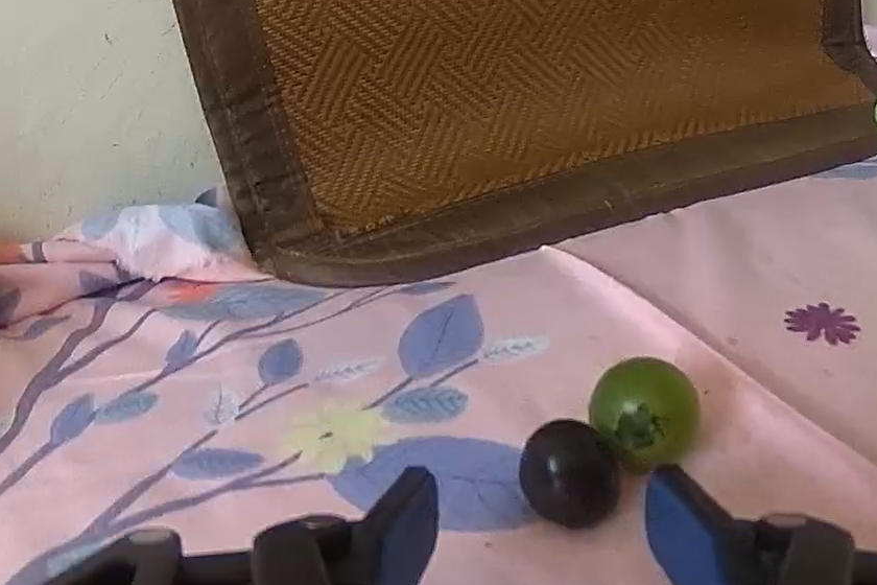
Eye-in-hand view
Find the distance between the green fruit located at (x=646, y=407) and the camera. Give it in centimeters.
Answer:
Roughly 18.5cm.
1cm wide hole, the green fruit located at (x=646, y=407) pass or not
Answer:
No.
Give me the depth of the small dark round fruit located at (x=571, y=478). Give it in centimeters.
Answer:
Roughly 17.5cm.
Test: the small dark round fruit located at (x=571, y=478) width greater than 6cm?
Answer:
No.
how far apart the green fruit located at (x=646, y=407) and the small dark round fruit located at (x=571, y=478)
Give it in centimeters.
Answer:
Roughly 2.6cm.
